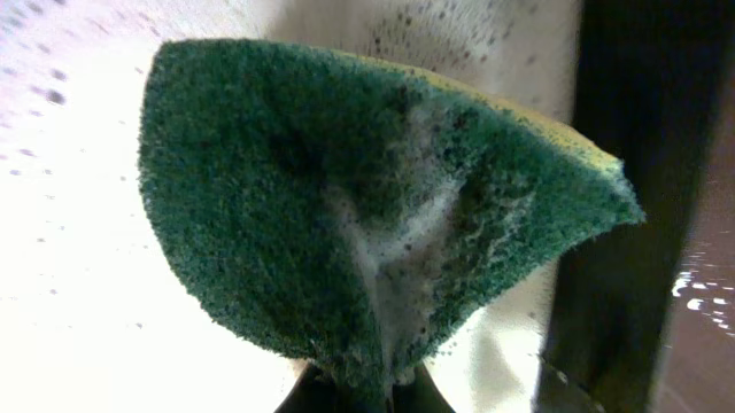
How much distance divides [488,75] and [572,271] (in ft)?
0.21

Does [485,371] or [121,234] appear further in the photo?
[485,371]

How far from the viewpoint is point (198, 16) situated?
0.286ft

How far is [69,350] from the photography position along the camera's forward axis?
10.4 cm

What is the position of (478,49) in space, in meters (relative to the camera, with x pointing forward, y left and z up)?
(0.096, -0.029, 0.041)

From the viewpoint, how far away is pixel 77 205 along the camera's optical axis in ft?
0.31

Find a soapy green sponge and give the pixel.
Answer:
[346,207]

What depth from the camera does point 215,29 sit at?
8.8cm

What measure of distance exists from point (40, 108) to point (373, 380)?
0.10 m

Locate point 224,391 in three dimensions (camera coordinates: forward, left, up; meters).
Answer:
(0.113, 0.044, -0.056)

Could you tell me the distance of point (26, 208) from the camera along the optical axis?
9.4 centimetres

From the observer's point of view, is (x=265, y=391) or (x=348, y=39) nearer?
(x=348, y=39)

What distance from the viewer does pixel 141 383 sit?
11.0 cm

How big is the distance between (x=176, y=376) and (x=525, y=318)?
10.8 centimetres

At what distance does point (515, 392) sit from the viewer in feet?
0.40

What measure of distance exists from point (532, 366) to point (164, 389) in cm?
11.5

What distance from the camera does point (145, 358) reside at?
108mm
